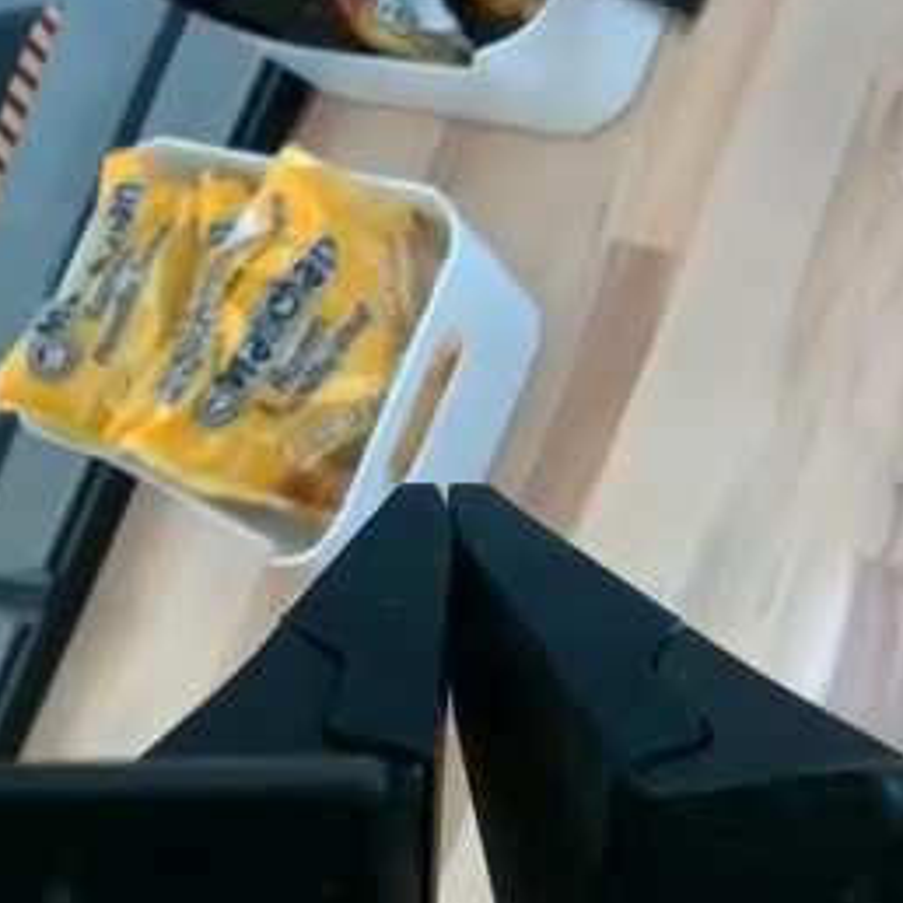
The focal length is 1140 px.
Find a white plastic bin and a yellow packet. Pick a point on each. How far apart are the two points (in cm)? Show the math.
White plastic bin: pixel (481, 313), depth: about 40.0 cm
Yellow packet: pixel (99, 334), depth: about 45.8 cm
Difference in the image plane: about 14.6 cm
Depth difference = 45.8 - 40.0 = 5.8 cm
Distance = sqrt(difference in the image plane^2 + depth difference^2) = sqrt(14.6^2 + 5.8^2) = 15.7 cm
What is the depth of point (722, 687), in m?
0.066
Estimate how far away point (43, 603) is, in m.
0.536
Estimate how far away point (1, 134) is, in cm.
225.5
